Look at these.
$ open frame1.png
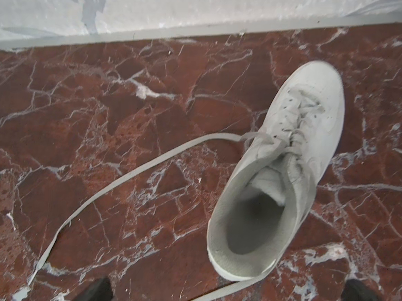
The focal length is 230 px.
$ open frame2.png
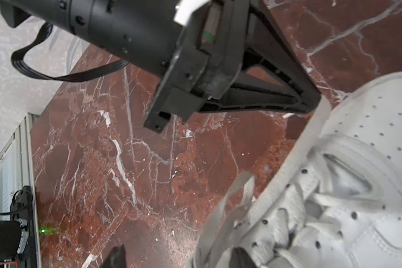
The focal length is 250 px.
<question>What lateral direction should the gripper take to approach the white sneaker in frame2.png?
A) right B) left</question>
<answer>A) right</answer>
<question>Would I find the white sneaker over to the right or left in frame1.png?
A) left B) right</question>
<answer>B) right</answer>
